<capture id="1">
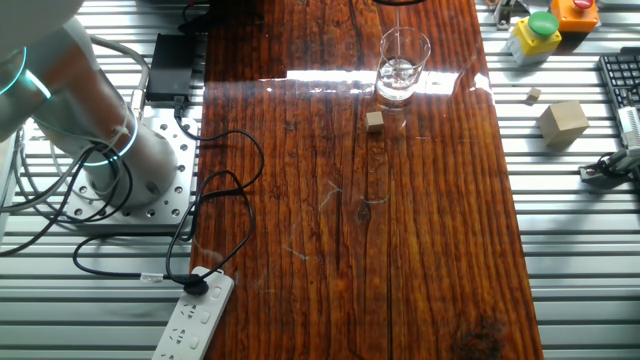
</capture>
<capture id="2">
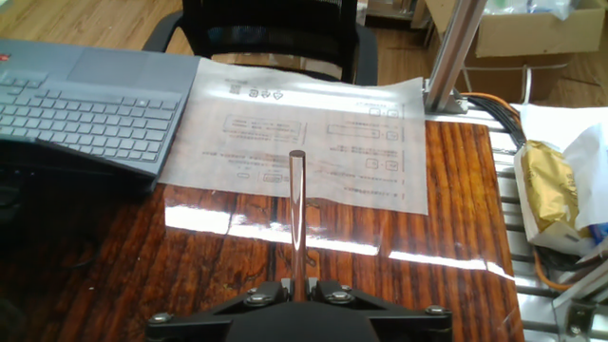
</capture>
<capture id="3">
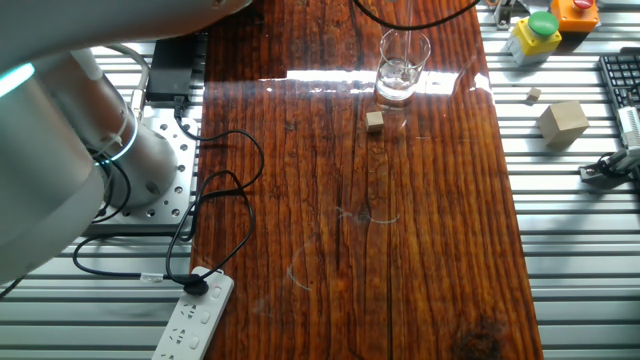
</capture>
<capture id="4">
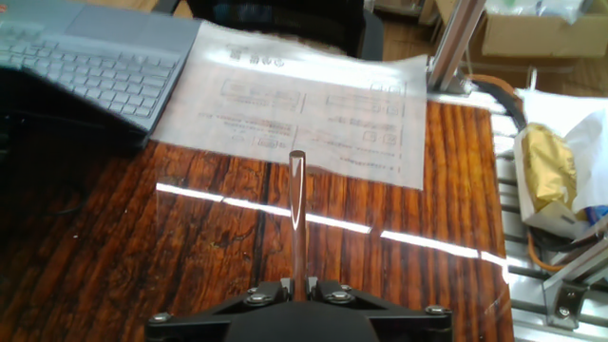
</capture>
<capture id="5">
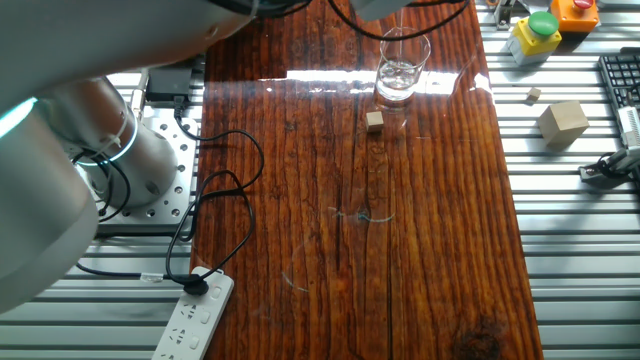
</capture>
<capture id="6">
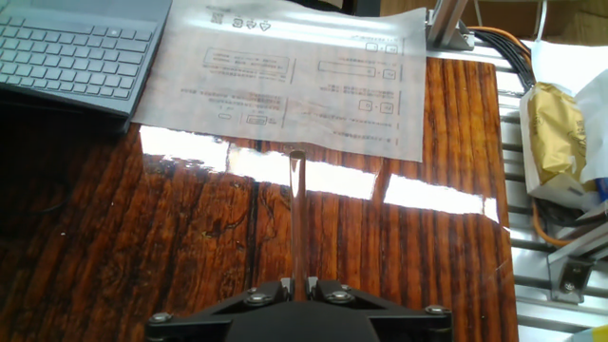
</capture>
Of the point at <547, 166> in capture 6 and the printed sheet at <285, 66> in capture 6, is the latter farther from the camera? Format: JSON {"result": true}
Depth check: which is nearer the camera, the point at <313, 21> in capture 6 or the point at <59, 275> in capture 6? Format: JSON {"result": "point at <59, 275> in capture 6"}
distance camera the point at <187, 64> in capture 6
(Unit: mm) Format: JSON {"result_mm": 553}
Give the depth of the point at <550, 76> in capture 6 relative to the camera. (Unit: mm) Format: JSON {"result_mm": 545}
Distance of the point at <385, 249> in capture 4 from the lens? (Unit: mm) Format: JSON {"result_mm": 472}
